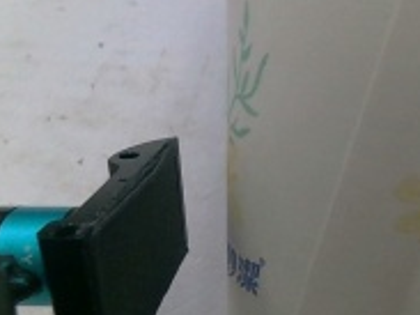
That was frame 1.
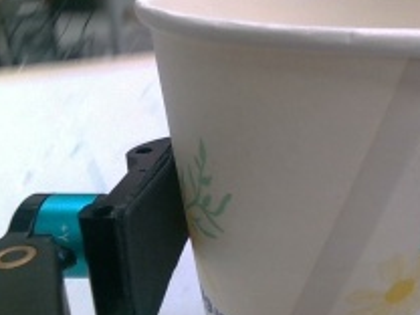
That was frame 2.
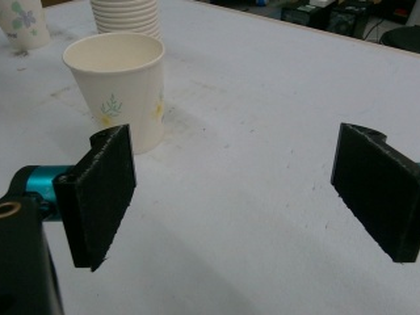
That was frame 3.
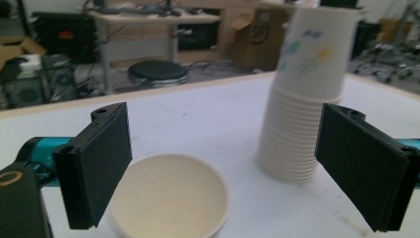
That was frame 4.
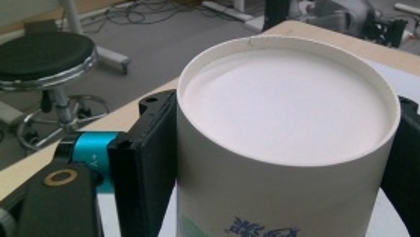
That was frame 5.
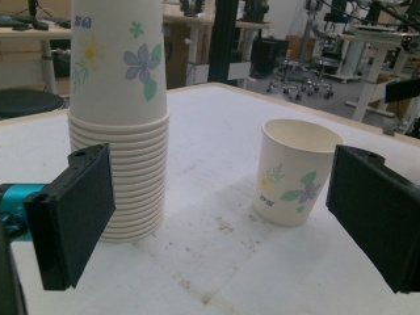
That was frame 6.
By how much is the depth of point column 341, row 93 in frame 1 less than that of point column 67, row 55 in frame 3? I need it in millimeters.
128mm.

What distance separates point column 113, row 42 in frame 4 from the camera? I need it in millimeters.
1708mm.

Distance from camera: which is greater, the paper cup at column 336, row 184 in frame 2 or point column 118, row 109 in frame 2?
Point column 118, row 109 in frame 2.

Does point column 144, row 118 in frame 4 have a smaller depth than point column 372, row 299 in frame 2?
No.

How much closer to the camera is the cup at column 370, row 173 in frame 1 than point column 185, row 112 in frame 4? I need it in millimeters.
328mm.

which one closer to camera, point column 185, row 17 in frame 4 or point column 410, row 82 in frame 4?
Point column 185, row 17 in frame 4.

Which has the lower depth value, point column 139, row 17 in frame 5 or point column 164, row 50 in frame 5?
Point column 164, row 50 in frame 5.

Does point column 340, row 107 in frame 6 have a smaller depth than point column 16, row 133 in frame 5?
No.

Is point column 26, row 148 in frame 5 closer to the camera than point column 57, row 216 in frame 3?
No.

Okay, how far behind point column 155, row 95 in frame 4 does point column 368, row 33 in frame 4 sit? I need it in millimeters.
3339mm.

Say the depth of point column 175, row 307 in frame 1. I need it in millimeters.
191mm.

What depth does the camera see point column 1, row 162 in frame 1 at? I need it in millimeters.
241mm.

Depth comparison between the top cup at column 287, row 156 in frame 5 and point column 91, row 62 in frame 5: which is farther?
Point column 91, row 62 in frame 5.

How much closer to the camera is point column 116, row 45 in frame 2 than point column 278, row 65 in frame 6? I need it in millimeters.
2481mm.

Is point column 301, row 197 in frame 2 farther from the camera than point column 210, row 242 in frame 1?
No.

